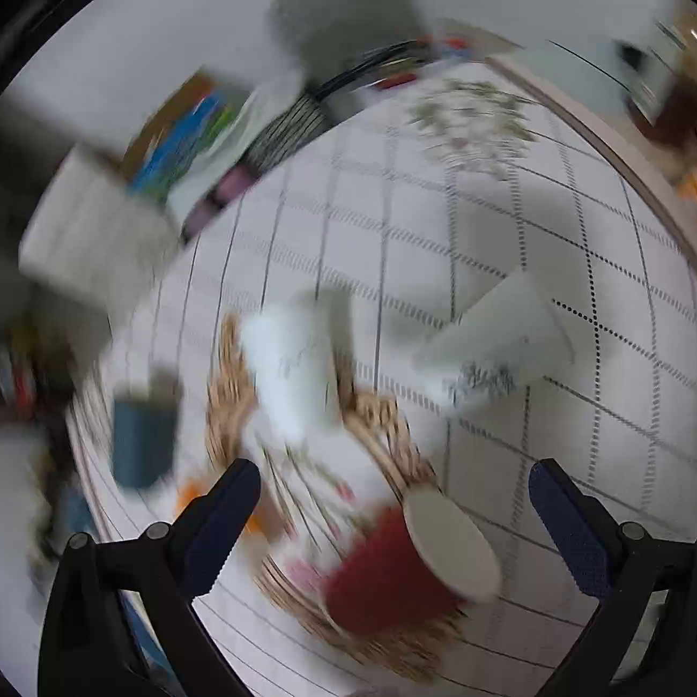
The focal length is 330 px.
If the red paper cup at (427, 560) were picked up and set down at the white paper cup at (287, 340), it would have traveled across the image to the left.
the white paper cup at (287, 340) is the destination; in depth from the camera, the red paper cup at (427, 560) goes farther
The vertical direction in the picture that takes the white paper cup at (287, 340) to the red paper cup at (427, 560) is down.
